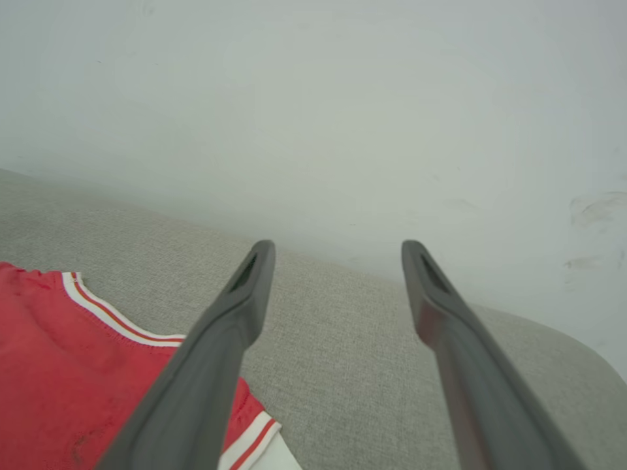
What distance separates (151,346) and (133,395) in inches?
1.83

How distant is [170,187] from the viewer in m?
0.629

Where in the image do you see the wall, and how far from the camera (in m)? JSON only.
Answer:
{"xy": [373, 98], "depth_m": 0.458}

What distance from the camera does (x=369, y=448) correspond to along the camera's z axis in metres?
0.212

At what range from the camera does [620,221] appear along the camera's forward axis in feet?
1.421

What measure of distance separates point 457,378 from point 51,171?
887 mm

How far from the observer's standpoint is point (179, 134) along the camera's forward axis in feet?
1.879

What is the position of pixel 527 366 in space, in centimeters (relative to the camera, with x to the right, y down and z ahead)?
(21.4, 13.2, 30.2)

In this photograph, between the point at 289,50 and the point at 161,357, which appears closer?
the point at 161,357

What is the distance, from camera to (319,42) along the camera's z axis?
446mm

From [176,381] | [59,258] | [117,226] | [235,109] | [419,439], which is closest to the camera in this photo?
[176,381]

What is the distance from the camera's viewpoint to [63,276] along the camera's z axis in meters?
0.300

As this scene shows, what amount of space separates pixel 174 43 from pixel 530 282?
2.298 ft

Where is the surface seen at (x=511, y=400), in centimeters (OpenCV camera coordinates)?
(3.7, 3.1, 5.7)

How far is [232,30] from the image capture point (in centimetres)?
47.2

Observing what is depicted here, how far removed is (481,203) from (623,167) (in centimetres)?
19.3

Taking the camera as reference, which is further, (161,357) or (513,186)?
(513,186)

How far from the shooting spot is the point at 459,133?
1.466 ft
